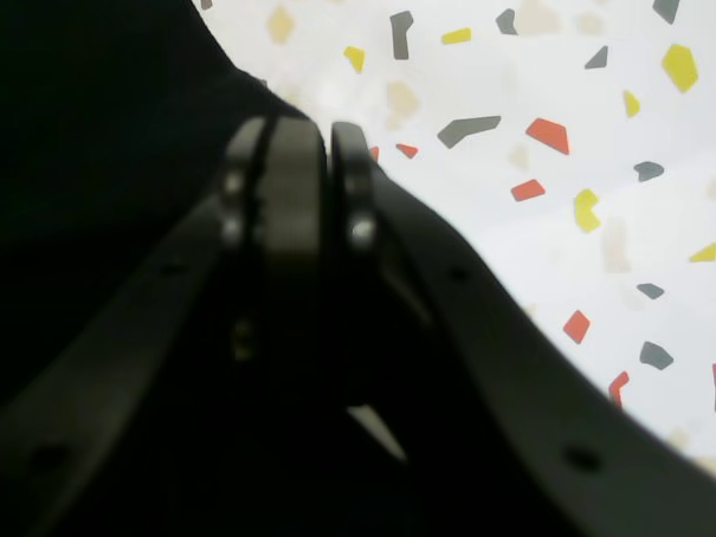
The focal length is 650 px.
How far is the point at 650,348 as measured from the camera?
8.15 inches

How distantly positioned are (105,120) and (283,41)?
0.057 metres

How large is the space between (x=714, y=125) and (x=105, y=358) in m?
0.205

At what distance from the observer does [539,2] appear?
201 mm

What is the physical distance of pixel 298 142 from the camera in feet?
0.347

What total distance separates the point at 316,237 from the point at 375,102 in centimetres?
11.2

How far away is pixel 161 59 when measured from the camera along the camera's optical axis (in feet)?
0.599

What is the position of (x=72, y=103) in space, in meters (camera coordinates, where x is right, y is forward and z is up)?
(-0.082, 0.178, 0.047)

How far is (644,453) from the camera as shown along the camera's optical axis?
0.062m

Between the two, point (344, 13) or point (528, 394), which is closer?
point (528, 394)

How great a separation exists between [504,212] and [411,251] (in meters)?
0.118

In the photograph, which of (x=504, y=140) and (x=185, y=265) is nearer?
(x=185, y=265)

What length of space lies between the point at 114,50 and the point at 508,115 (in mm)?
119

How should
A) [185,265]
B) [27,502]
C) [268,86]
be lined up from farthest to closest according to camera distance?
[268,86], [185,265], [27,502]

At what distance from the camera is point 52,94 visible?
177 millimetres

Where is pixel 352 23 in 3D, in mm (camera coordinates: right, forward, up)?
(-2, 193, 75)

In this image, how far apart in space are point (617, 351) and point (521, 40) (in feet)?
0.327

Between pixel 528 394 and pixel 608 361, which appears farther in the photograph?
pixel 608 361

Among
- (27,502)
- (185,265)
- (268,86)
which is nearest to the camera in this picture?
(27,502)

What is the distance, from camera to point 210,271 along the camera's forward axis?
84 millimetres

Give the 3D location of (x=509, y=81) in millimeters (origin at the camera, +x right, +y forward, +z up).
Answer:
(46, 200, 58)

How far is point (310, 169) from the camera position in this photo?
10.0cm

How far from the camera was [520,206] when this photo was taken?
0.659 ft
